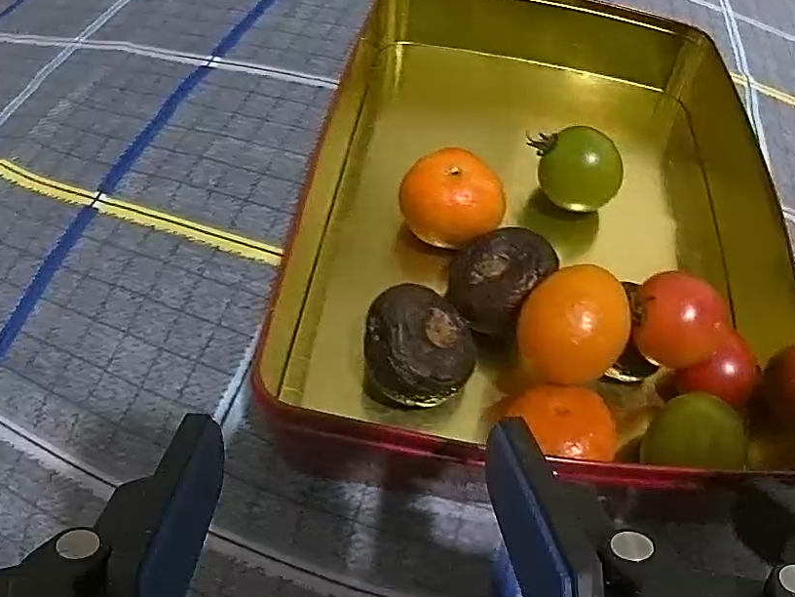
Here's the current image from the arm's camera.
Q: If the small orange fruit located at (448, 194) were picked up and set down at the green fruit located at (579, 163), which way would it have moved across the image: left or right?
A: Right
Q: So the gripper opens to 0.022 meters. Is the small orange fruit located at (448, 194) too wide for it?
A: Yep
